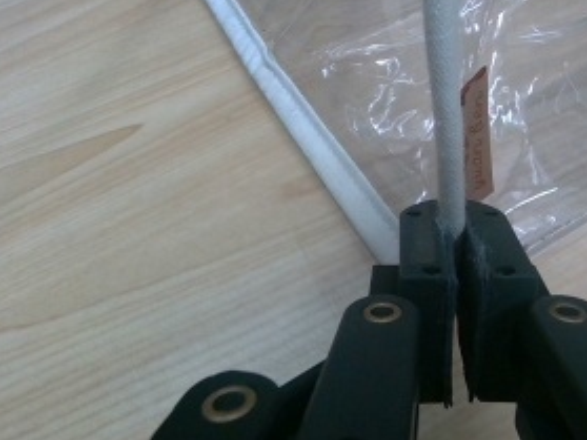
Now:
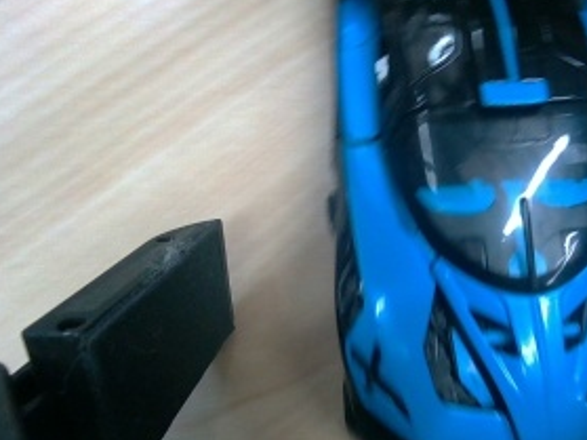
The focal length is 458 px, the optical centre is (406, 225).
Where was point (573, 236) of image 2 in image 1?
out of view
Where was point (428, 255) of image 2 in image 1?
out of view
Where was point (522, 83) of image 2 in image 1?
out of view
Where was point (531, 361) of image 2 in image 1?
out of view
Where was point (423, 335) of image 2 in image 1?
out of view
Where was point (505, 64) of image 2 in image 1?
out of view
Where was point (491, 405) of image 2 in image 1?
out of view
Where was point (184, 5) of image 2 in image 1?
out of view
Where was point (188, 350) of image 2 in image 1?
on the gripper
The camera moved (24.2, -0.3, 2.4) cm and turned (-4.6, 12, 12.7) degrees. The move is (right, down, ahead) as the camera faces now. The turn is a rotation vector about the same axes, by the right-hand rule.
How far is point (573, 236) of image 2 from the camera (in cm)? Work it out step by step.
In image 1: out of view, so can't triangulate
Depth by eye ≈ 6.8 cm
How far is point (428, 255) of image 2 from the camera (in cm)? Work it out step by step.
In image 1: out of view, so can't triangulate
Depth by eye ≈ 6.9 cm
